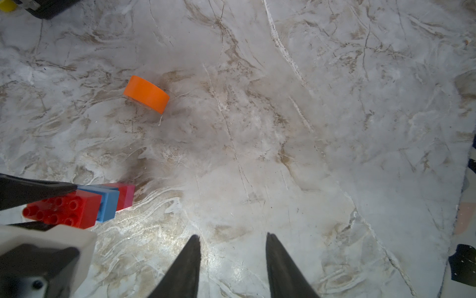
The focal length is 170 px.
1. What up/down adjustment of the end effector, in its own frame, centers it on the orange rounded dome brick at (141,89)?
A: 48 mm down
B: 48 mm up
B: 48 mm up
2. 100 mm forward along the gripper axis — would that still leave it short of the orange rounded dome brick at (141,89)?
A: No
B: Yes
B: Yes
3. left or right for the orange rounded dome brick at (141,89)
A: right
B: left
B: left
